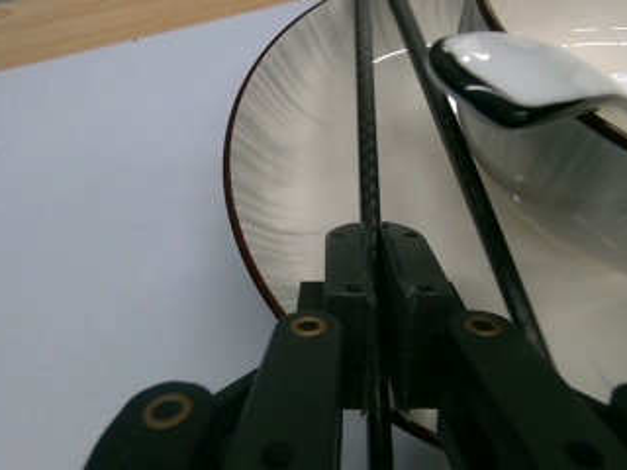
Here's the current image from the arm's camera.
| distance camera to the plate at pixel <304, 196> | 139 mm |
| viewer distance to point <283, 416> | 53 mm |
| the black chopstick at pixel <365, 118> camera distance | 122 mm |
| lens-to-point <179, 38> distance | 203 mm |
| the black chopstick at pixel <365, 118> → the plate at pixel <304, 196> length | 33 mm |
